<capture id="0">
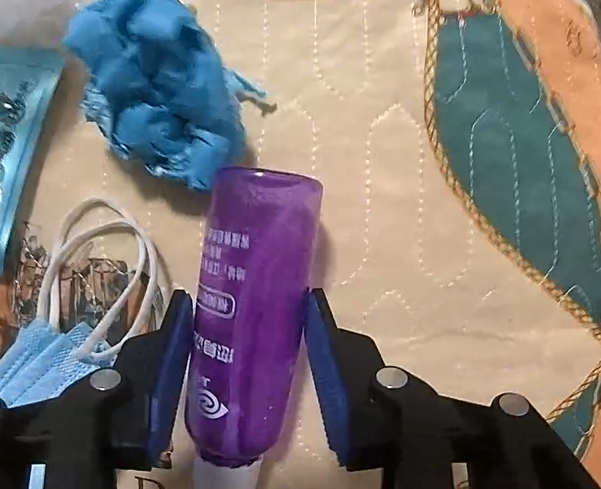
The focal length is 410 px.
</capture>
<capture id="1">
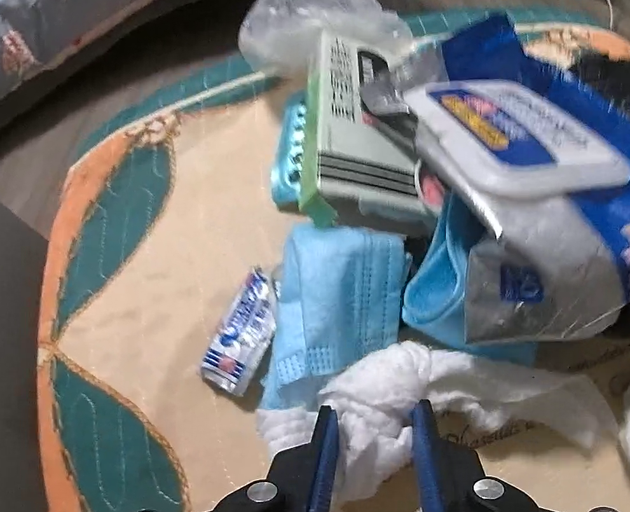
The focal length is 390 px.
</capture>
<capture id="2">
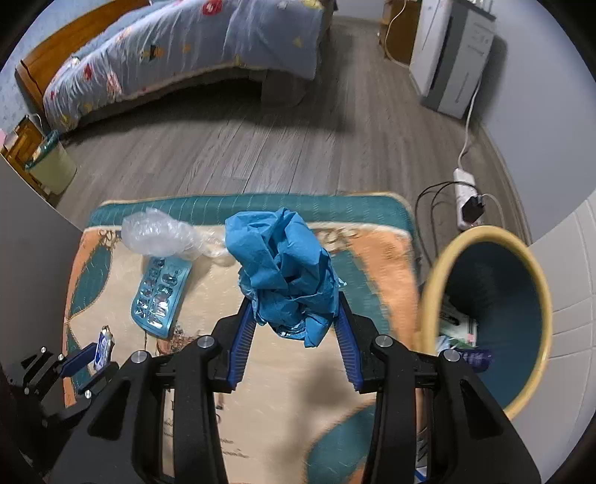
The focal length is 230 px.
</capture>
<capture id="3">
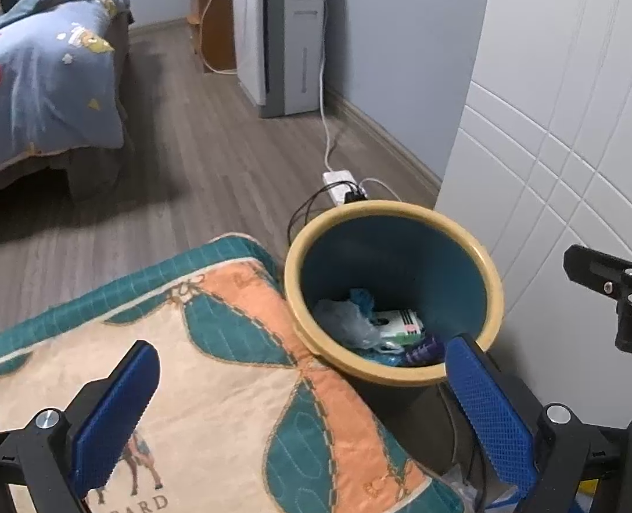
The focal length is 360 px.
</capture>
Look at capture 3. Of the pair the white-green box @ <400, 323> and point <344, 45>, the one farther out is point <344, 45>.
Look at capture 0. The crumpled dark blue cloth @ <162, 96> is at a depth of 4.4 in.
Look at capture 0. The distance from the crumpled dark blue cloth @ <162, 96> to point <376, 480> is 6.0 in.
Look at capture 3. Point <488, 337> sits 13.5 in from the camera.
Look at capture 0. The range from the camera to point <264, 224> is 4.1 in.
